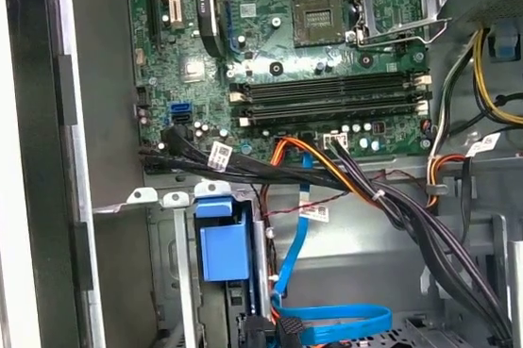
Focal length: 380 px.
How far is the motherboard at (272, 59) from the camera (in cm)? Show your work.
Actual span ≈ 24.5 cm
Endpoints: (133, 59), (426, 59)
Span in pixels = 426 - 133 = 293 px
Distance from the camera = focal length · actual span / span in pixels = 380 · 24.5 / 293 = 31.8 cm
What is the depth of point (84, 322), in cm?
17.0
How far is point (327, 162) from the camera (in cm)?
26.5
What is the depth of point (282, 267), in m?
0.268
